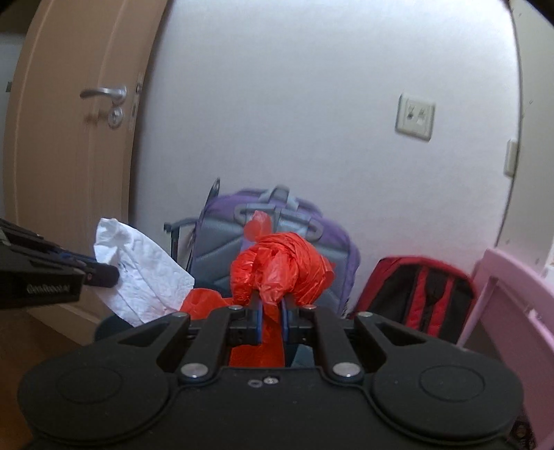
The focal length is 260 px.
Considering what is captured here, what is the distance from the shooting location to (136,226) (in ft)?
2.418

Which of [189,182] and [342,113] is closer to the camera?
[342,113]

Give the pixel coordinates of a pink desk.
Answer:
(512,305)

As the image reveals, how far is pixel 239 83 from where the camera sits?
545mm

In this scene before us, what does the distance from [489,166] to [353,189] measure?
13.54 inches

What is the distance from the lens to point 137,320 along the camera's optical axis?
194 millimetres

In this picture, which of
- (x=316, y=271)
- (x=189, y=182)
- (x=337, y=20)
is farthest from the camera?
(x=189, y=182)

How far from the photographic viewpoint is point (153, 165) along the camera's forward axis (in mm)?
666

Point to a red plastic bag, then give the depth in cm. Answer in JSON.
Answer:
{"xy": [280, 272], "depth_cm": 13.7}

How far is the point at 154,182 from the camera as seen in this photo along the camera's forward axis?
680mm

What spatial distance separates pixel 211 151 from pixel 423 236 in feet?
1.798

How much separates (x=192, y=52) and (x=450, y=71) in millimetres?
655

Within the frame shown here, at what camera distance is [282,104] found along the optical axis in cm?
53.3

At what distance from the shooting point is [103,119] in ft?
1.777

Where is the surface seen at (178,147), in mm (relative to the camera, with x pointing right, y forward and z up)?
(-262, 633, 233)

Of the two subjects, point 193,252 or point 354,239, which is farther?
point 354,239

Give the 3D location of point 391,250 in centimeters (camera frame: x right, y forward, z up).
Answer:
(26.3, 54.0, -3.8)

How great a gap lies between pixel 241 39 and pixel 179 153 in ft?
1.151

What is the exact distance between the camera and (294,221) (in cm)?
40.9
